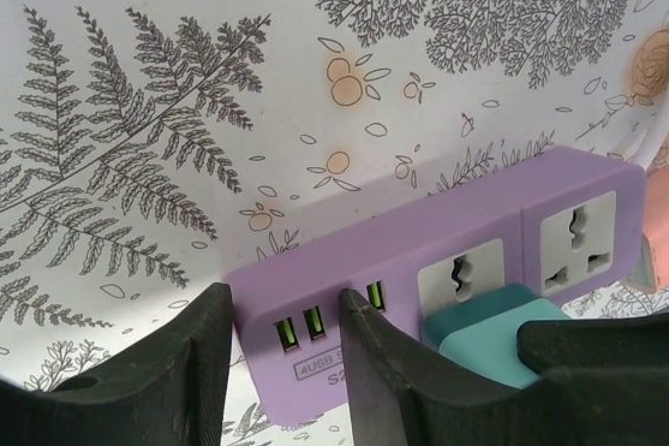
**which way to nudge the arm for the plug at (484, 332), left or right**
right

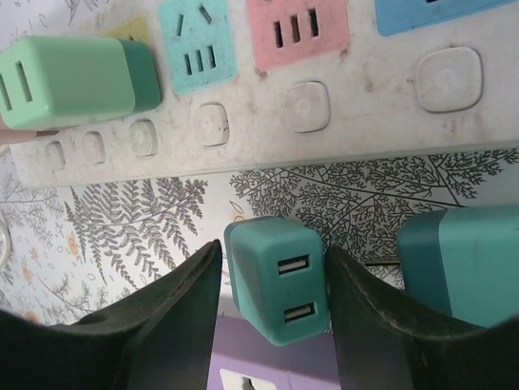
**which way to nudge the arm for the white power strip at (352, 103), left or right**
right

